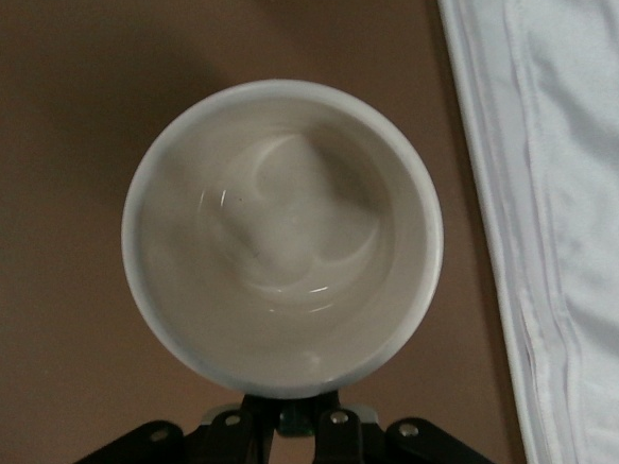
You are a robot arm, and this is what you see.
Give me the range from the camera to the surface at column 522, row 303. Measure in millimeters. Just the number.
266
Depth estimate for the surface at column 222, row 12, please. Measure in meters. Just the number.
0.26
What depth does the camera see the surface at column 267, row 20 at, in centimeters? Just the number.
26
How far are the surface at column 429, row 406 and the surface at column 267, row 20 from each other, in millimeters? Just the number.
279
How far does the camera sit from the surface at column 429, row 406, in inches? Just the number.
11
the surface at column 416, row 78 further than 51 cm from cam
Nope.
